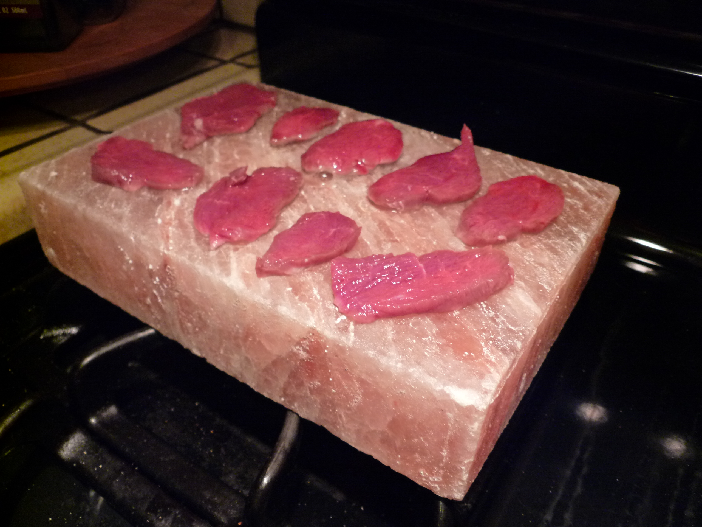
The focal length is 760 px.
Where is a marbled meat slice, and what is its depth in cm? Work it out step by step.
Location: (417, 282)
Edges: (334, 291), (512, 271)
Size in pixels = sqrt((512 - 334)**2 + (291 - 271)**2) = 179 px
Actual size ~ 8.6 cm
Depth = focal length * actual size / size in pixels = 760 * 8.6 / 179 = 36.5 cm
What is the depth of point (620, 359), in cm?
43.9
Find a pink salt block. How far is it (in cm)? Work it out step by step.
Location: (298, 318)
Edges: (29, 209), (543, 352)
Size in pixels = sqrt((543 - 29)**2 + (352 - 209)**2) = 534 px
Actual size ~ 26.9 cm
Depth = focal length * actual size / size in pixels = 760 * 26.9 / 534 = 38.3 cm
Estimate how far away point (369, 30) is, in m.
0.509
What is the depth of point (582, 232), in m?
0.397
